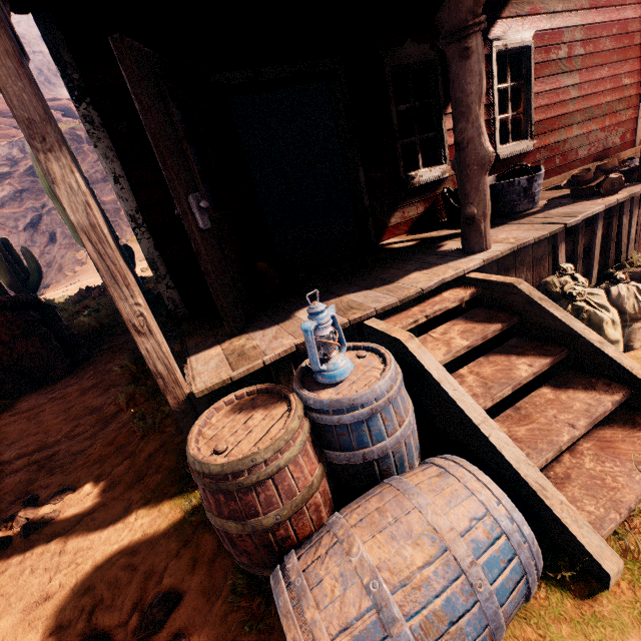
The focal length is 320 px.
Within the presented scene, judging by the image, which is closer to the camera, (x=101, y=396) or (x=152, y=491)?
(x=152, y=491)

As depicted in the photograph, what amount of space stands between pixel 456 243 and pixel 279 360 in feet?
8.47

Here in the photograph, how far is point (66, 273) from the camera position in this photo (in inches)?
874

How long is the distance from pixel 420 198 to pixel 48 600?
223 inches

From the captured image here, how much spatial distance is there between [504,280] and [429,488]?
1928 mm

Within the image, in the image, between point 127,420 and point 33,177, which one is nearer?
point 127,420

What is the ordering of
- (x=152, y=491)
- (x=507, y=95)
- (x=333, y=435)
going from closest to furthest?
(x=333, y=435) < (x=152, y=491) < (x=507, y=95)

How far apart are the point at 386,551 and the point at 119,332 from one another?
25.7ft

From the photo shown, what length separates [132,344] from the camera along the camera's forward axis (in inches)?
254

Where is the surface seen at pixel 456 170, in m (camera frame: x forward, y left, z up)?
(3.07, -1.30, 1.44)

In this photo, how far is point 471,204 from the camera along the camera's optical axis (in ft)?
10.0

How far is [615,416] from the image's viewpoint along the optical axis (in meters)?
2.12

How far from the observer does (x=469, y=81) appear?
2.67m

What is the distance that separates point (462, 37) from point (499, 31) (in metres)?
3.43

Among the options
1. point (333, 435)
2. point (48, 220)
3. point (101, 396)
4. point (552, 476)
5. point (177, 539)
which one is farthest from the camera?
point (48, 220)

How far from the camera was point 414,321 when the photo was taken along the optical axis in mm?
2611

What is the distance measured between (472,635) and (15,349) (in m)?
6.85

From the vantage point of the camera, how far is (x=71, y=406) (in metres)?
4.53

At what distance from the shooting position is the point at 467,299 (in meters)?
2.82

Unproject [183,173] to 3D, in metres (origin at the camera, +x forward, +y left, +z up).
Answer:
(2.46, 1.05, 1.13)

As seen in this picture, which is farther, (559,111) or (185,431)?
(559,111)

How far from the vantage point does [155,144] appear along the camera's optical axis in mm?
2283

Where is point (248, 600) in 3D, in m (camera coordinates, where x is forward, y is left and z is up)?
(1.71, 0.38, -1.50)
